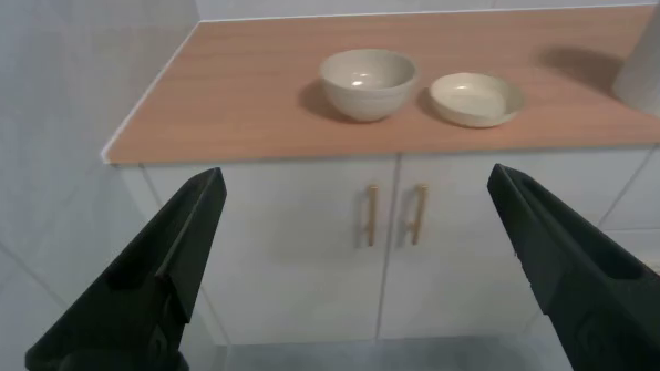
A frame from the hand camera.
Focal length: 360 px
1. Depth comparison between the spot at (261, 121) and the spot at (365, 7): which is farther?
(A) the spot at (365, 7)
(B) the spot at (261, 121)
(A)
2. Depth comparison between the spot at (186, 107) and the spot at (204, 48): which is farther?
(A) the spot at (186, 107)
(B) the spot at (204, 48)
(B)
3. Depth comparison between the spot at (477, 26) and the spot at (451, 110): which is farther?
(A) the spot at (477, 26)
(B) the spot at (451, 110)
(A)
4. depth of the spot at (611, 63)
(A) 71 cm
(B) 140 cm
(A)
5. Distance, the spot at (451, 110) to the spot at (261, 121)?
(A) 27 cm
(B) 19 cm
(A)
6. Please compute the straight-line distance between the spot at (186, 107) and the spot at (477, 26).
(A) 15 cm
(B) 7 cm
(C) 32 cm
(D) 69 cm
(D)
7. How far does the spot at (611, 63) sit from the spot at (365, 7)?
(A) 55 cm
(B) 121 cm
(A)
